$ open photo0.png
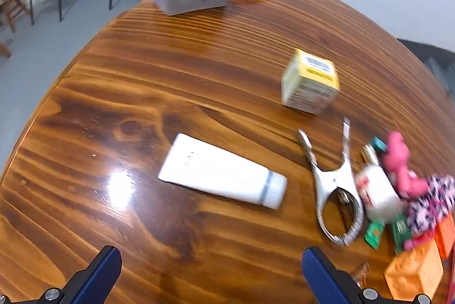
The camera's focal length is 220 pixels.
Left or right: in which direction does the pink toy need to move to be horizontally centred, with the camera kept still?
left
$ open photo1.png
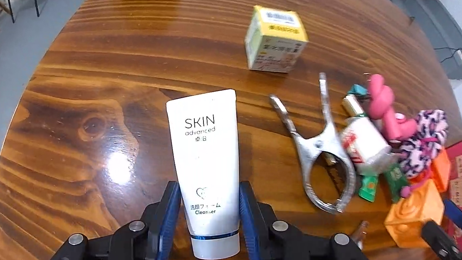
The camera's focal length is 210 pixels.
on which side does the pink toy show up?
right
